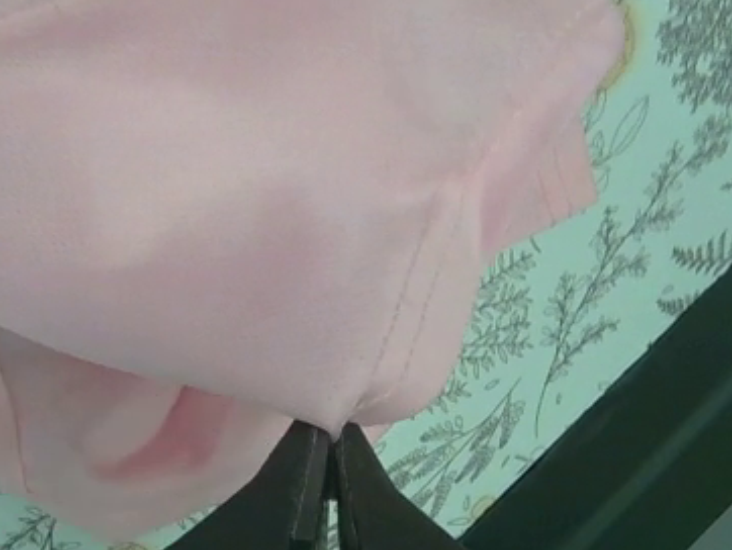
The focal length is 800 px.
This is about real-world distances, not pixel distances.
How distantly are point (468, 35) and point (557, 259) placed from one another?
10.8 centimetres

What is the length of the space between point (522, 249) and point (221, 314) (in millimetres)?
137

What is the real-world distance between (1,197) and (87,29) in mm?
36

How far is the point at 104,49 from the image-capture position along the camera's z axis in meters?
0.151

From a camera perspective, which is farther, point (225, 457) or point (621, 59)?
point (621, 59)

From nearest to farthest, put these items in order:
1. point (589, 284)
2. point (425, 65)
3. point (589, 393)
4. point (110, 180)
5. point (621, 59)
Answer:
point (110, 180), point (425, 65), point (621, 59), point (589, 284), point (589, 393)

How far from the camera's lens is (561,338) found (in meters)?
0.283

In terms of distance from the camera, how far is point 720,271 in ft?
1.019

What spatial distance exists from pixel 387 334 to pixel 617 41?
0.436 feet

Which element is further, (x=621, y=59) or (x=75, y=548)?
(x=621, y=59)

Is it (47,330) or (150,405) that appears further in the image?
(150,405)

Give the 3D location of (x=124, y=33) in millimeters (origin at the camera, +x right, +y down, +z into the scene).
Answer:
(-46, -46, 152)

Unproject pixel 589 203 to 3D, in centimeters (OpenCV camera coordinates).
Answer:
(7.3, -2.3, 26.4)

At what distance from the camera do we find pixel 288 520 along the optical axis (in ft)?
0.300

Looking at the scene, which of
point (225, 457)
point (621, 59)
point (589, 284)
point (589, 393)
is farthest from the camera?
point (589, 393)

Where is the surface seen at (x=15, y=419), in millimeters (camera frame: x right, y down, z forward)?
(-86, 35, 188)

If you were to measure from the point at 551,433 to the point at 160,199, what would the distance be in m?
0.199

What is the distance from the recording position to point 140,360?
15.1 cm

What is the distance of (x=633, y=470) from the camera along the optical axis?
33.1 cm

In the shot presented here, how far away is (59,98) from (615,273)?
20.2cm

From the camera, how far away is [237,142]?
0.156 m

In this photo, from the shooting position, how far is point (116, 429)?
18.9 cm

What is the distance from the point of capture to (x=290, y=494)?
0.100 metres
